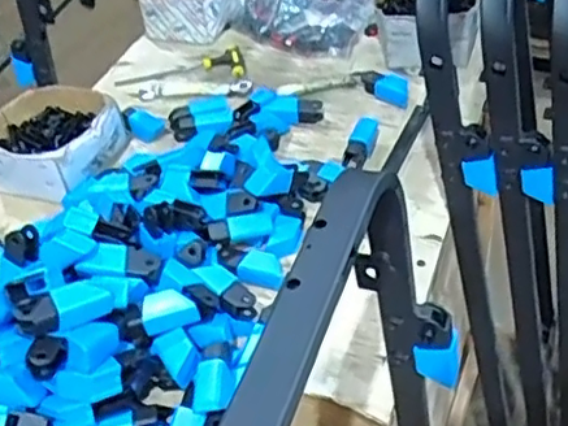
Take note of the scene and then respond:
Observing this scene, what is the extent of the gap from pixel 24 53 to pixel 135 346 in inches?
24.01

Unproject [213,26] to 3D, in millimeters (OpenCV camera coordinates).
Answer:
(-129, -344, 1409)

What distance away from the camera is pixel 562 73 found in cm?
74.1

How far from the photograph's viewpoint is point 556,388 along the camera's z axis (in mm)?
1098

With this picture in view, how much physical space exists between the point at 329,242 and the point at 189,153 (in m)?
0.603

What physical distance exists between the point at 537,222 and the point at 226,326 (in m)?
0.380

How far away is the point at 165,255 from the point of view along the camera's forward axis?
84.9 cm

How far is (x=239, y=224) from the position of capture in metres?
0.899

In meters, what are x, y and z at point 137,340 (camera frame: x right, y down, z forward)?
(-0.147, 0.128, 0.765)

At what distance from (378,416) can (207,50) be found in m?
0.894

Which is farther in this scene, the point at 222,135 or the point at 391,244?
the point at 222,135

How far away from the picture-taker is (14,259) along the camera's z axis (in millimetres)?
777

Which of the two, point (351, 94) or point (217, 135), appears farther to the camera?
point (351, 94)

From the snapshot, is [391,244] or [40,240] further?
[40,240]

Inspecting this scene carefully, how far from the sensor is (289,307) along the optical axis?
0.422 m

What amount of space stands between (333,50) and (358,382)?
0.695 m

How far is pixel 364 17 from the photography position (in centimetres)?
134.2

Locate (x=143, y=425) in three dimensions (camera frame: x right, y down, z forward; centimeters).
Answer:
(-13.2, 20.1, 72.3)

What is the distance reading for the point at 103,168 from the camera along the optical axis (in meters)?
1.086

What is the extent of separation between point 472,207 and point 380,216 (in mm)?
363

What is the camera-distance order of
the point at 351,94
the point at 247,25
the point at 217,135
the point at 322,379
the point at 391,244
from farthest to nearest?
the point at 247,25
the point at 351,94
the point at 217,135
the point at 322,379
the point at 391,244

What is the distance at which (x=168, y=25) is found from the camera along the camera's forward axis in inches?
55.90

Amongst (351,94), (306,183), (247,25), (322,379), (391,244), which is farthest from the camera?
(247,25)
